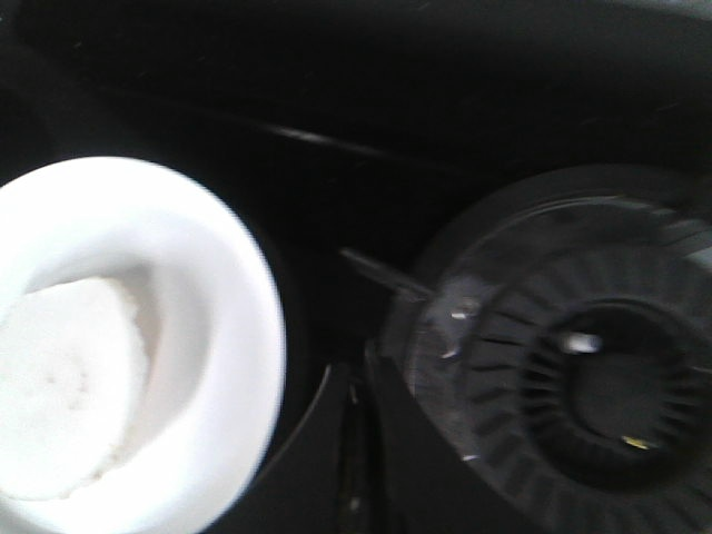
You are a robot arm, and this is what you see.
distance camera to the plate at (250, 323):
23.7 cm
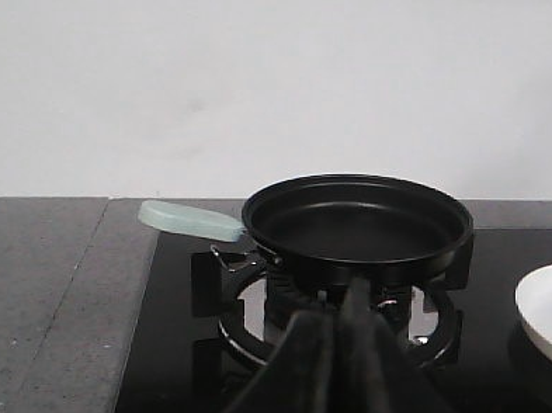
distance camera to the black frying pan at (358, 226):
54.3 cm
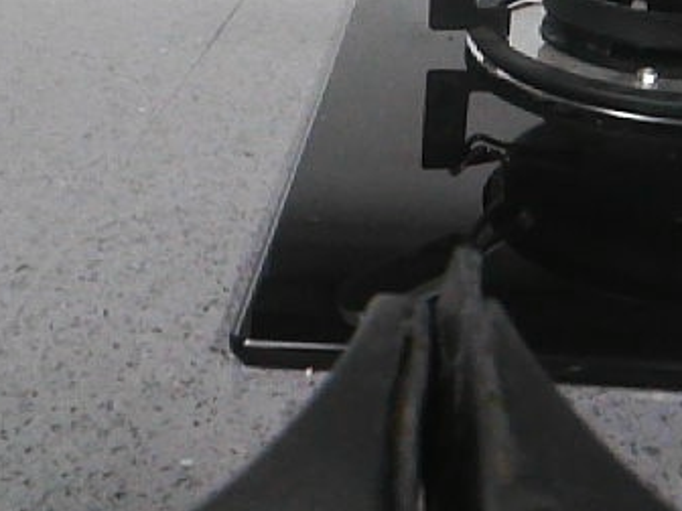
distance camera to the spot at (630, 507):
7.5 cm
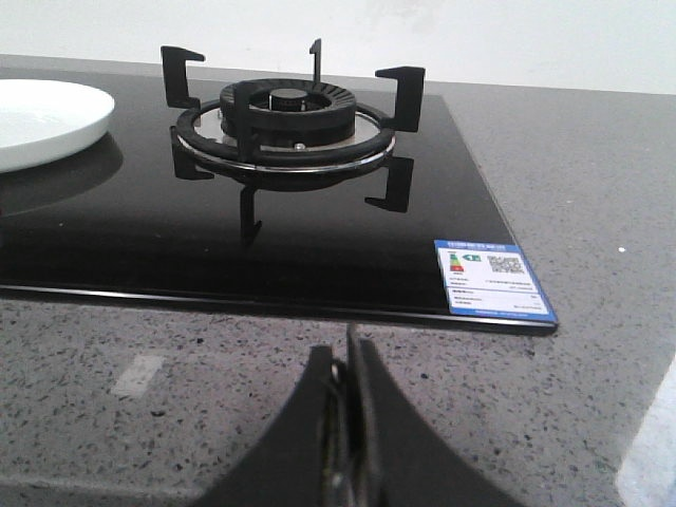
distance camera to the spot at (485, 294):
24.6 cm
